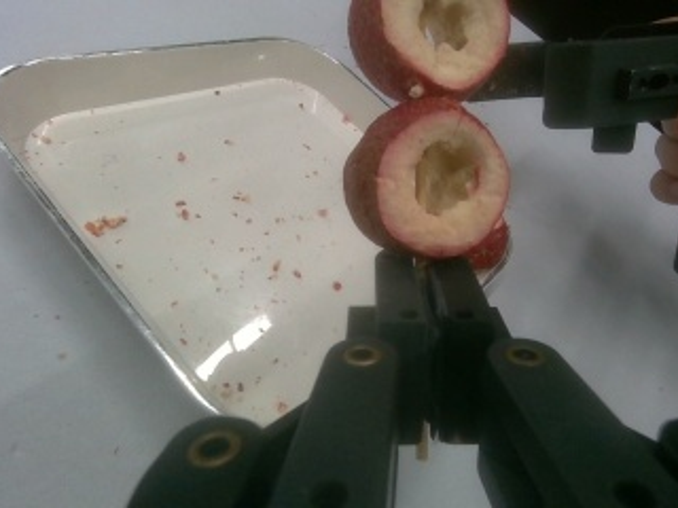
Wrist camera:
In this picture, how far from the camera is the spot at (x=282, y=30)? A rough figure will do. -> approximately 0.26m
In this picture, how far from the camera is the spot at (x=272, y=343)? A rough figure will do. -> approximately 0.14m
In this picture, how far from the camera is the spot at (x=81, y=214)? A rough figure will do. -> approximately 0.14m
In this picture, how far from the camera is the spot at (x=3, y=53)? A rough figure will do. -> approximately 0.18m
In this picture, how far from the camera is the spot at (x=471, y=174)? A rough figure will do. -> approximately 0.08m
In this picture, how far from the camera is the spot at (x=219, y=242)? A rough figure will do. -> approximately 0.16m
